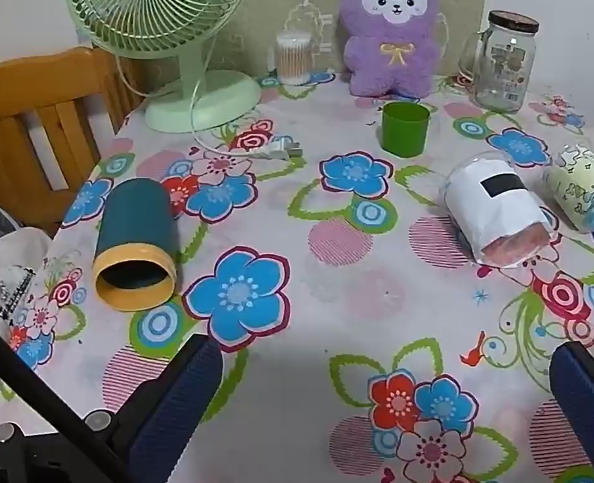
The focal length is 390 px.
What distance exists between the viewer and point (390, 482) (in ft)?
0.618

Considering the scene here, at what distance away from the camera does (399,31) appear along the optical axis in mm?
453

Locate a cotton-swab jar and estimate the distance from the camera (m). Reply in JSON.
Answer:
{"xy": [293, 57], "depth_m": 0.532}

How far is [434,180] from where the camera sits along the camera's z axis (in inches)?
14.66

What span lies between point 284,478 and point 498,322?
182mm

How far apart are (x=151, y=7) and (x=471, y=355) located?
42.8 centimetres

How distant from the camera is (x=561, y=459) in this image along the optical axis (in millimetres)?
174

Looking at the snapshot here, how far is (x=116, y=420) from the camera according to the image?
0.074 meters

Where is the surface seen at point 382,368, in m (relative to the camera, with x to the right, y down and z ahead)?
(0.053, 0.083, 0.241)

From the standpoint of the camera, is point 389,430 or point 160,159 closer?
point 389,430

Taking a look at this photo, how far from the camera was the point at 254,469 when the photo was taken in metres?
0.202

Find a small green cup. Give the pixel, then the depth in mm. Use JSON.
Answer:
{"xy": [405, 129], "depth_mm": 382}

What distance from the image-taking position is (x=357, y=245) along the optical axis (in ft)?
1.048

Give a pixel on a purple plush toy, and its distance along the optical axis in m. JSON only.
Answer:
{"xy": [391, 27], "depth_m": 0.451}

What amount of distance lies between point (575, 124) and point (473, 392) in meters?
0.471

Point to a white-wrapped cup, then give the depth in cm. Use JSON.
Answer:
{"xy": [496, 212], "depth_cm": 25.6}

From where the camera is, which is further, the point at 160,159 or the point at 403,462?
the point at 160,159

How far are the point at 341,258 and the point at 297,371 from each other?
0.103 m

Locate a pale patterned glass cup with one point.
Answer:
[586, 187]

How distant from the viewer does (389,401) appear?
0.225 metres

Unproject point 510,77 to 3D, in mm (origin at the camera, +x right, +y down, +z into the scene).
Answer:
(277, -222, 435)

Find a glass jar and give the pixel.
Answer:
[507,62]

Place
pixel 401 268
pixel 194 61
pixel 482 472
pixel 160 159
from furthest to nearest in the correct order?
1. pixel 194 61
2. pixel 160 159
3. pixel 401 268
4. pixel 482 472
